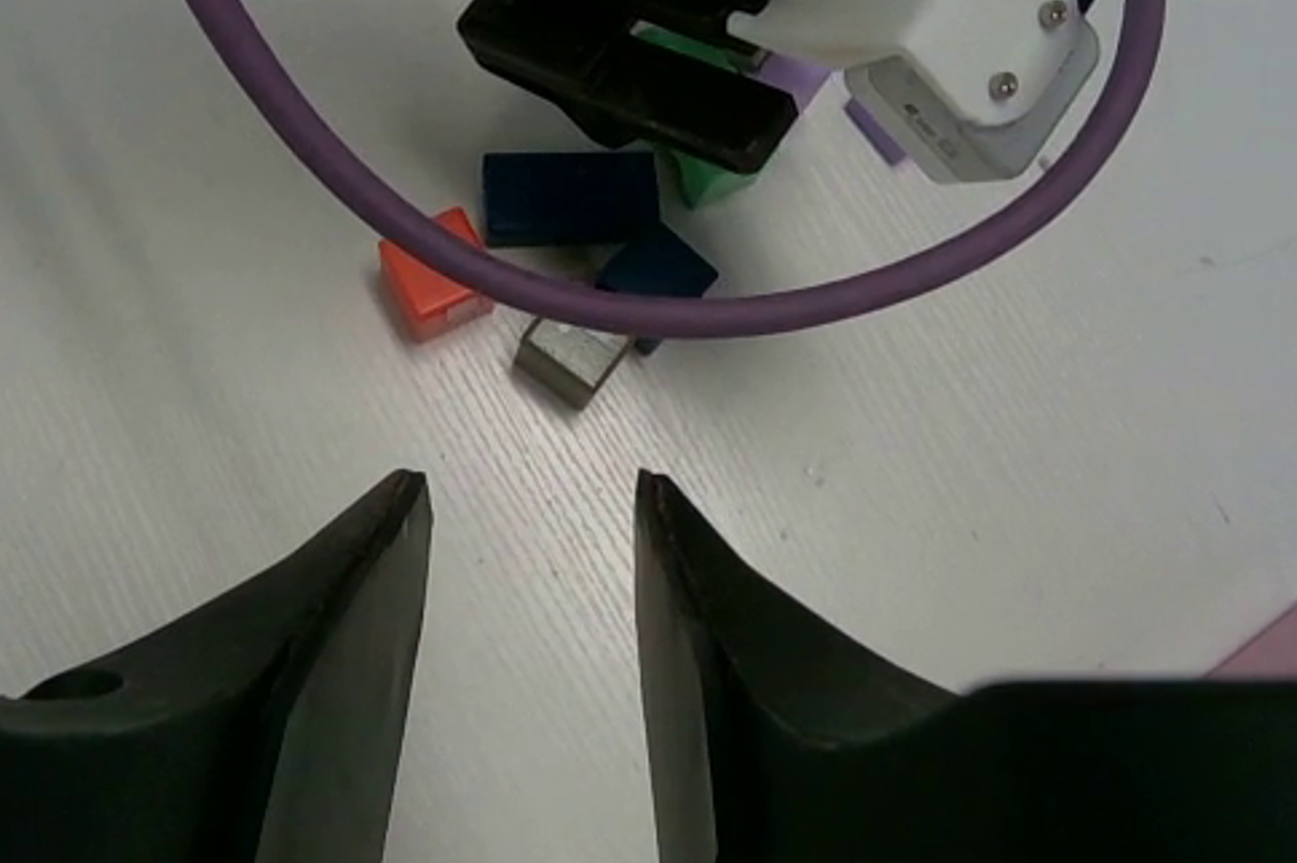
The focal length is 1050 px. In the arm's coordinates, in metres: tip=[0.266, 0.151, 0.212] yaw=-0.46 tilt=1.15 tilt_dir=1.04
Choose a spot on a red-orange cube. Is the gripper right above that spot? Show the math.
Red-orange cube: pixel (432, 301)
Where the gripper would land: (468, 587)
Gap right in the image ≈ -0.015 m
Gap up in the image ≈ 0.086 m
Image right, in the arm's axes = (cos(yaw), sin(yaw)) = (cos(-0.46), sin(-0.46)) = (0.896, -0.444)
Image up, in the arm's axes = (-sin(yaw), cos(yaw)) = (0.444, 0.896)
Move = gap right × image right + gap up × image up = -0.015 × (0.896, -0.444) + 0.086 × (0.444, 0.896) = (0.025, 0.084) m
New position = tip + move = (0.266, 0.151) + (0.025, 0.084) = (0.291, 0.235) m
Distance to move = √(0.025² + 0.084²) = 0.088 m
Lined up (within 0.02 m)? 0.088 ≥ 0.02, so no
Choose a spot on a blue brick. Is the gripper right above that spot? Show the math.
Blue brick: pixel (548, 199)
Where the gripper would land: (468, 587)
Gap right in the image ≈ 0.022 m
Gap up in the image ≈ 0.128 m
Image right, in the arm's axes = (cos(yaw), sin(yaw)) = (cos(-0.46), sin(-0.46)) = (0.896, -0.444)
Image up, in the arm's axes = (-sin(yaw), cos(yaw)) = (0.444, 0.896)
Move = gap right × image right + gap up × image up = 0.022 × (0.896, -0.444) + 0.128 × (0.444, 0.896) = (0.077, 0.105) m
New position = tip + move = (0.266, 0.151) + (0.077, 0.105) = (0.343, 0.256) m
Distance to move = √(0.077² + 0.105²) = 0.130 m
Lined up (within 0.02 m)? 0.130 ≥ 0.02, so no
